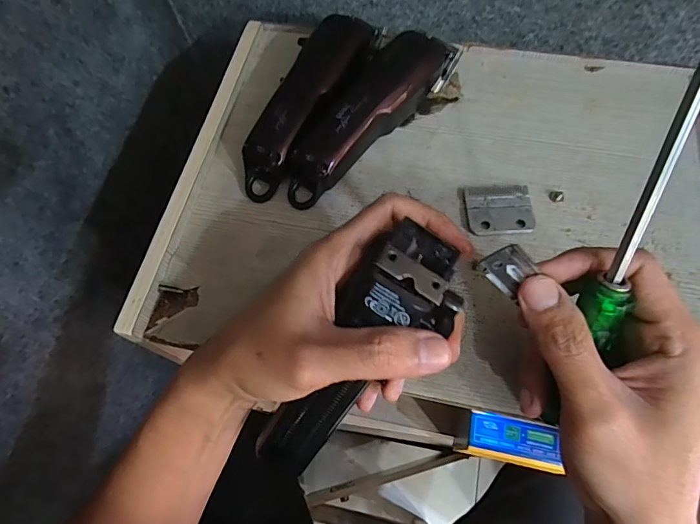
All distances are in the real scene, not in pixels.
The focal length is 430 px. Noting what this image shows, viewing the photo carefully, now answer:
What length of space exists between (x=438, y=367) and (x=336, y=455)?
3.231 feet

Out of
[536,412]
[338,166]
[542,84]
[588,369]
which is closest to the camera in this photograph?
[588,369]

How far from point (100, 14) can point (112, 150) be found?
5.42 inches

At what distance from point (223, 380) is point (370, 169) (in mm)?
194

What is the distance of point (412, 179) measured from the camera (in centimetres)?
33.2

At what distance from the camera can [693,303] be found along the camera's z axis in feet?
0.925

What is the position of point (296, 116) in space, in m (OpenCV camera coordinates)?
(-0.039, -0.105, 0.313)

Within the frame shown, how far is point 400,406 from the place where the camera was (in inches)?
20.80

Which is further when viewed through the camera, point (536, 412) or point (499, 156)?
point (499, 156)

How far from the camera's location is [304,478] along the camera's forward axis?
1069 mm

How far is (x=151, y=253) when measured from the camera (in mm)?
302

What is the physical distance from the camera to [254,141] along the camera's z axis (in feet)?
1.021

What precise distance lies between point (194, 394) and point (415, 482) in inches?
38.47

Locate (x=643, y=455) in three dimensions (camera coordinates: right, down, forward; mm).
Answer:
(126, 83, 186)

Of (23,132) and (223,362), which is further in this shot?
(23,132)

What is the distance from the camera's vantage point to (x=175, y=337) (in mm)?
294

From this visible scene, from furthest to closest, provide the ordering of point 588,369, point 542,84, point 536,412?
point 542,84, point 536,412, point 588,369

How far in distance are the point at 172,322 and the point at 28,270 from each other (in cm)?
21.3

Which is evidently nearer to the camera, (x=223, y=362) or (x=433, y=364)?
(x=433, y=364)

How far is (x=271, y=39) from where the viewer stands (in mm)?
399

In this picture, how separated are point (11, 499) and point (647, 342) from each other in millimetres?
569

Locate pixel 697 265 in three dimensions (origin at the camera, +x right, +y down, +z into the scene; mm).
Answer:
(234, 2, 291)

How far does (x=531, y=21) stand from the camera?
39.8 cm
